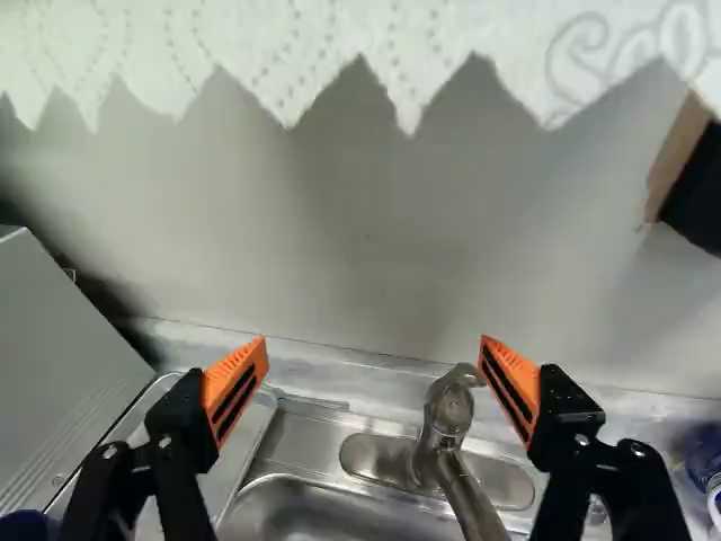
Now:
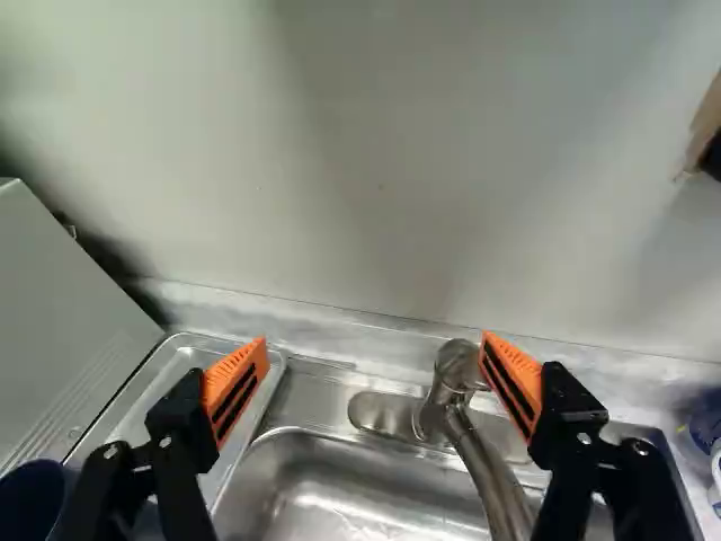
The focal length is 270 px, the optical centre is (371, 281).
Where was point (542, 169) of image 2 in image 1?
[515, 221]
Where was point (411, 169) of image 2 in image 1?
[397, 220]
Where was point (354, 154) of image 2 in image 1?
[344, 208]
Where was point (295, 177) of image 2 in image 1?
[290, 226]
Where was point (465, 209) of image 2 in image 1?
[448, 255]
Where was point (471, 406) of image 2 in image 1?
[463, 448]
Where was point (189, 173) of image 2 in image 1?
[191, 221]
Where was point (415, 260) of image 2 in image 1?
[404, 301]
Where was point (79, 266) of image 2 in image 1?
[76, 308]
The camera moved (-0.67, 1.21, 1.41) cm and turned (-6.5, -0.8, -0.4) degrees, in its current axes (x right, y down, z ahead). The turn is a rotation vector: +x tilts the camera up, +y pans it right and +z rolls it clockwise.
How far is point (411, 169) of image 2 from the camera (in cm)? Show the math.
Match in image 1: (397, 220)
Lens distortion: small
Corrected for the turn = (397, 220) rotated by (6.5, 0.8, 0.4) degrees = (402, 187)
Shift in y = 187 - 169 = 18 px
Pixels from centre = 187 - 281 = -94 px
Depth = (focal length · move down - pixels from centre · move ahead) / shift = (270 · 1.21 - (-94) · 1.41) / 18 = (326.7 - (-132.54)) / 18 = 459.24 / 18 = 25.5 cm
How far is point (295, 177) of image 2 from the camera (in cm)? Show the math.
Match in image 1: (290, 226)
Lens distortion: small
Corrected for the turn = (290, 226) rotated by (6.5, 0.8, 0.4) degrees = (292, 193)
Shift in y = 193 - 177 = 16 px
Pixels from centre = 193 - 281 = -88 px
Depth = (focal length · move down - pixels from centre · move ahead) / shift = (270 · 1.21 - (-88) · 1.41) / 16 = (326.7 - (-124.08)) / 16 = 450.78 / 16 = 28.2 cm
